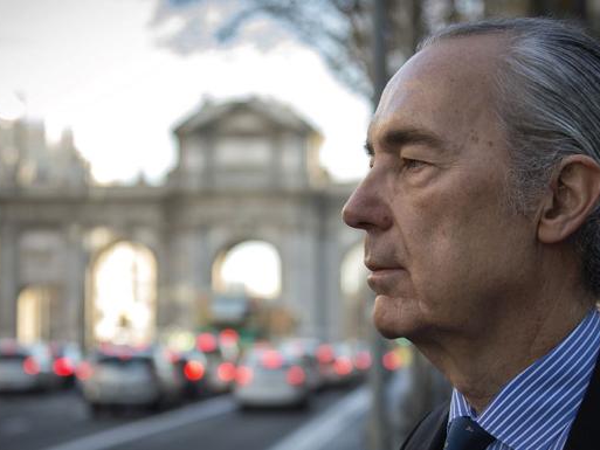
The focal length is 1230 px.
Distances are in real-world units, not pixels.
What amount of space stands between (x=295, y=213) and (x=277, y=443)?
187 ft

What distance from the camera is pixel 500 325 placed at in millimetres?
1792

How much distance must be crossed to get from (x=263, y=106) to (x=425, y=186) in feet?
247

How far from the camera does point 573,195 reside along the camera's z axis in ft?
5.83

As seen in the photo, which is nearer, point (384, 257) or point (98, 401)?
point (384, 257)

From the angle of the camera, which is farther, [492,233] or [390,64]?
[390,64]

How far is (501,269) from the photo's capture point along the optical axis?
176 cm

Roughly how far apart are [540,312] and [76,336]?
7601cm

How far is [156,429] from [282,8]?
945 cm

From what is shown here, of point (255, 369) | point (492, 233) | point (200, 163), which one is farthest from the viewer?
point (200, 163)

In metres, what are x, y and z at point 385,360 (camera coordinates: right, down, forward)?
(0.94, 1.50, 13.65)

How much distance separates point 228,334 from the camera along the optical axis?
5467cm

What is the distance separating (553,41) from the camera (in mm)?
1842

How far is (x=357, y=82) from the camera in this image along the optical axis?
16.3m

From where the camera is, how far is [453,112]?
1.79 metres

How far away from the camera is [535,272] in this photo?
1.77 meters

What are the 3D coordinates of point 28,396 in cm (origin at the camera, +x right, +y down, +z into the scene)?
(-727, 461, 3301)

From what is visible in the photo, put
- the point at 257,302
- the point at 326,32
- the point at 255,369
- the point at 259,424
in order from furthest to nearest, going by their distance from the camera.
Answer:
the point at 257,302, the point at 255,369, the point at 259,424, the point at 326,32

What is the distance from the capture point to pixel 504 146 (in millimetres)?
1781

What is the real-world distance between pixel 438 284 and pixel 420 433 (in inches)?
14.7

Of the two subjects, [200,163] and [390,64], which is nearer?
[390,64]

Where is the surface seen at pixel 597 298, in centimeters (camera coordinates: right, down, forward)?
(44, 11, 184)

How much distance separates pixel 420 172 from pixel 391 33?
1454 cm
